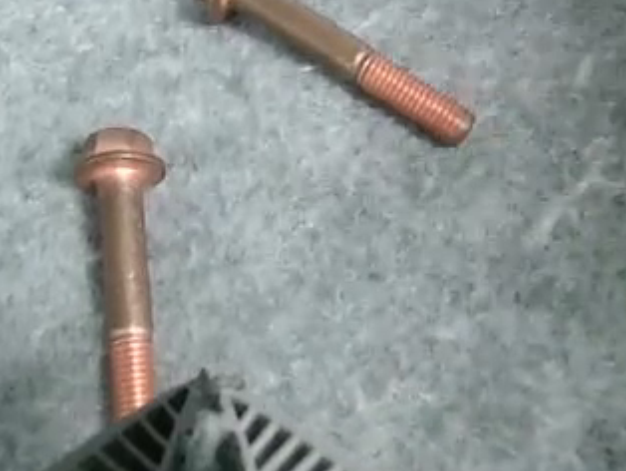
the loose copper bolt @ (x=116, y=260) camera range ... 194 millimeters
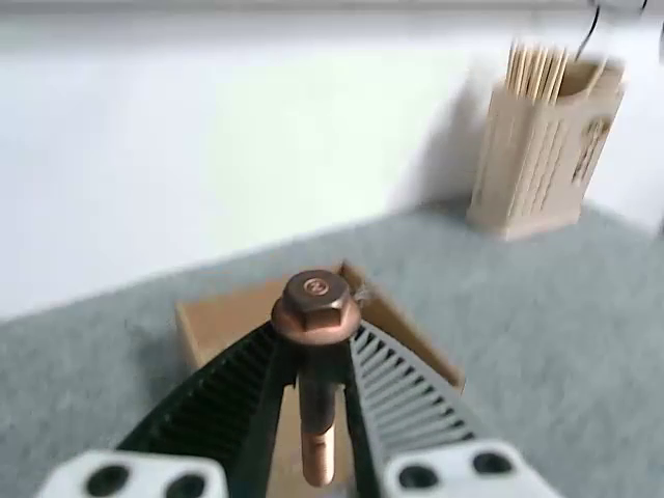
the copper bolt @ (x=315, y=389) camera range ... 117 millimeters
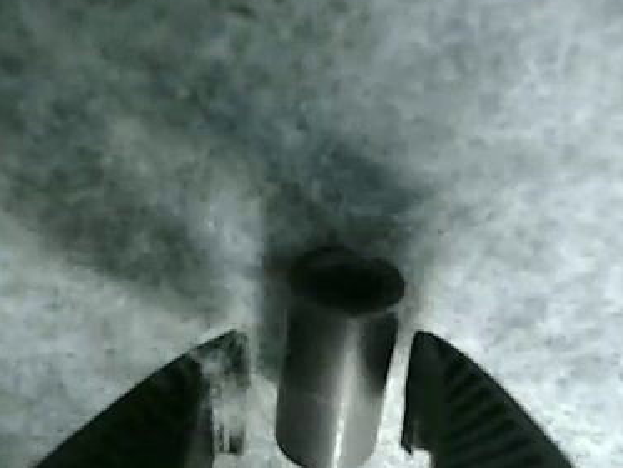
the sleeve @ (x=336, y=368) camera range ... 109 millimeters
